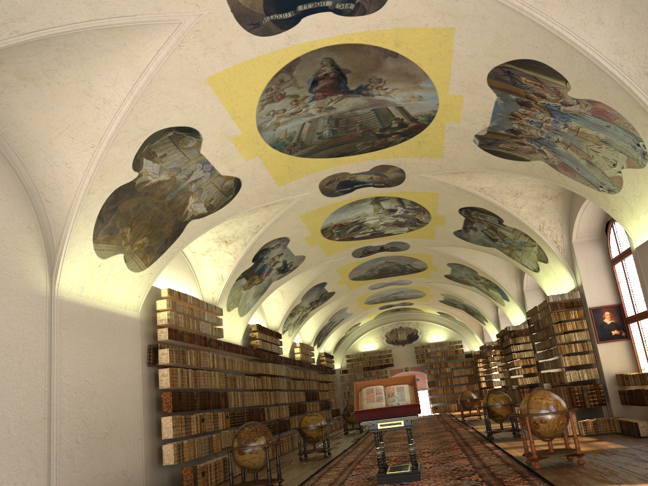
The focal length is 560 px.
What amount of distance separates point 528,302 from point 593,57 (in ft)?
53.8

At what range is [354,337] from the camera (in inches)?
1660

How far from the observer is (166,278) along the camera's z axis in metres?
15.2

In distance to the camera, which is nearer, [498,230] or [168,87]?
[168,87]

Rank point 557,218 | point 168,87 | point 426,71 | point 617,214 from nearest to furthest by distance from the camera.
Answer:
1. point 168,87
2. point 426,71
3. point 617,214
4. point 557,218

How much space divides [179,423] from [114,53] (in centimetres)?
843

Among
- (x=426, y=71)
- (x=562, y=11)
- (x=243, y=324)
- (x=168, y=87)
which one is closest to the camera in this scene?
(x=562, y=11)

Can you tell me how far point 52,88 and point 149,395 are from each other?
24.4ft

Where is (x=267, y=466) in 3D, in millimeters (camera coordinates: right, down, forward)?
(-1119, 4187, 11089)

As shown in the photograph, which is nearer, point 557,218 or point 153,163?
point 153,163

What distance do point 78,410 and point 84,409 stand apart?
0.18 meters

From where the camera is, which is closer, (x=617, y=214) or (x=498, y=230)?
(x=617, y=214)

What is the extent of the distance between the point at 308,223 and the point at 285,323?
29.2 ft

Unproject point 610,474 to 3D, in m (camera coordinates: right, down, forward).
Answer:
(4.60, 3.54, 9.00)

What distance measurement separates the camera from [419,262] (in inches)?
1013

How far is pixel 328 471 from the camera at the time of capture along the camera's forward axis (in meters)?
13.6

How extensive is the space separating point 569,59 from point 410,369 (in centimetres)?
3418

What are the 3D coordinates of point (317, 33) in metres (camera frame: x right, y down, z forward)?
(-0.10, -3.64, 9.24)

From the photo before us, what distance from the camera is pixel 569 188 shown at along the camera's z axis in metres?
12.7

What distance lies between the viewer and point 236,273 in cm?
1771

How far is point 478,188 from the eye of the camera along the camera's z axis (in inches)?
617

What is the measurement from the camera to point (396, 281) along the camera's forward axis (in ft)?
99.7

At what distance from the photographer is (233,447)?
1140 cm
